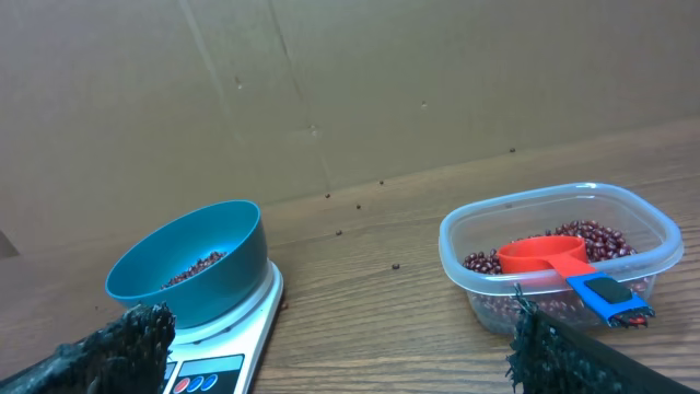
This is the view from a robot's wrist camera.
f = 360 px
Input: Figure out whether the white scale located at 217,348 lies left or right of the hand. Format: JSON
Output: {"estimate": "left"}
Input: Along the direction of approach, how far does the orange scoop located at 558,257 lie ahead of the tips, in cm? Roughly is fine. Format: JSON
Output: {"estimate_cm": 14}
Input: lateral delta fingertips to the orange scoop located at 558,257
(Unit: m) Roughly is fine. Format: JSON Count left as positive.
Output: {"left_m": -0.15}
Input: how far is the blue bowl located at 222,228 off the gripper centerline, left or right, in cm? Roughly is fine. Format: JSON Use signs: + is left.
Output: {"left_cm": 16}
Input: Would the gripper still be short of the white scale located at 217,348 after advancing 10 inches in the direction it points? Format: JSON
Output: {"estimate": false}
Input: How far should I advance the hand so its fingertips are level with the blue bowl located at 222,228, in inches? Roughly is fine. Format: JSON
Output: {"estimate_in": 13}
